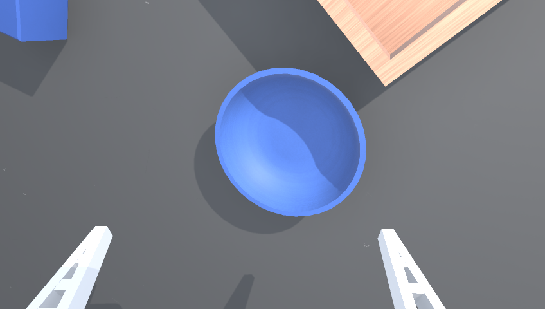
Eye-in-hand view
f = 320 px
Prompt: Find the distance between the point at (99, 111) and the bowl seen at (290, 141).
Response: about 149 mm

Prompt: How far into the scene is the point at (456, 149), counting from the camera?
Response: about 171 mm

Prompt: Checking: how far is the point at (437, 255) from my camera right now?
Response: about 196 mm

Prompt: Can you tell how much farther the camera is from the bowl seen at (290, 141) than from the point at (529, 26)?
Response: about 52 mm

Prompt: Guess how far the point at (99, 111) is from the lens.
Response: about 242 mm

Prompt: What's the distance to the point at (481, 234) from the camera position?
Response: about 183 mm

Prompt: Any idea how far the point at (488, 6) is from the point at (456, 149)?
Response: about 74 mm

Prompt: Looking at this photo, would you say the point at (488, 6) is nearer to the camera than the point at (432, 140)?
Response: yep

